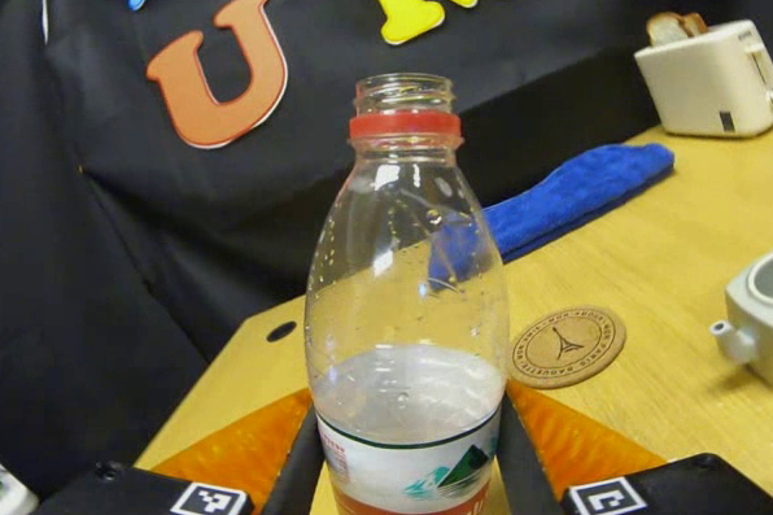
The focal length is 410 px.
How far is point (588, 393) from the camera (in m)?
0.219
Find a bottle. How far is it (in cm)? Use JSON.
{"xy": [409, 306], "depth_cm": 9.4}
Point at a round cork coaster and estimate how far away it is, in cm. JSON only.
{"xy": [570, 345], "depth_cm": 26.9}
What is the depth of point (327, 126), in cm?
63.1
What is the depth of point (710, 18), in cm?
52.2
